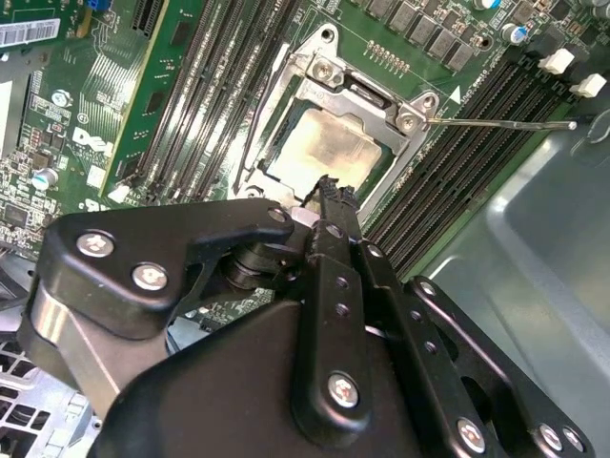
### Are the camera and the spot at (45, 160) separated by more than 40 cm?
No.

### Has the chip at (328, 148) got more than 40 cm of space between it and the camera?
No.

### Is the separation between the spot at (387, 222) and the camera under 10 cm?
No.

### Of the spot at (540, 141) and the spot at (302, 297), which has the smaller depth?
The spot at (302, 297).

### Depth reading at the spot at (413, 333)?
~8.5 cm.

### The spot at (61, 358) nearer to the lens than the spot at (131, 66)?
Yes.

### Tell me how far it is between the chip at (328, 148) and the spot at (302, 297).
~10.4 cm.

### If you measured straight from the spot at (387, 222) to the spot at (131, 66) with a ruler, what would you get?
~14.7 cm.

